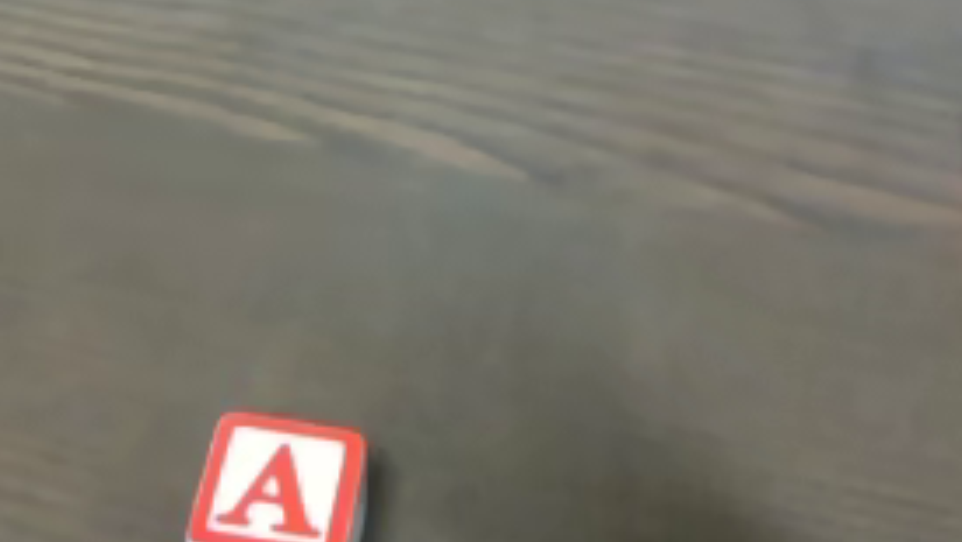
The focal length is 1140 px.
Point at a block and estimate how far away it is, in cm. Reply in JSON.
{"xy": [274, 536], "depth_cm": 21.3}
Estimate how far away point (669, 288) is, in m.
0.292
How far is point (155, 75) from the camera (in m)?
0.353
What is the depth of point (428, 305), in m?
0.290
